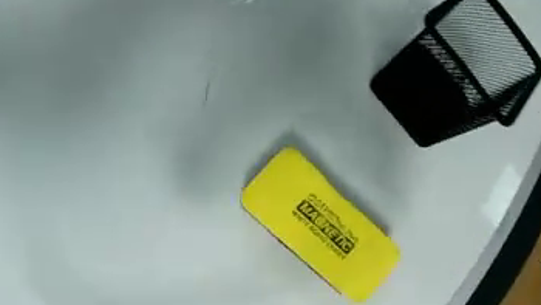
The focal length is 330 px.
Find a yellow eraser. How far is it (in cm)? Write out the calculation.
Pixel: (294, 202)
Endpoints: (262, 171), (381, 281)
Span in the image = √((381 - 262)² + (281 - 171)²) = 162 px
Real span ≈ 10.7 cm
Depth = focal length · real span / span in the image = 330 · 10.7 / 162 = 21.8 cm
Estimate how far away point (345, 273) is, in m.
0.206
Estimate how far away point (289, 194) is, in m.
0.203
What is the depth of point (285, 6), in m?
0.237
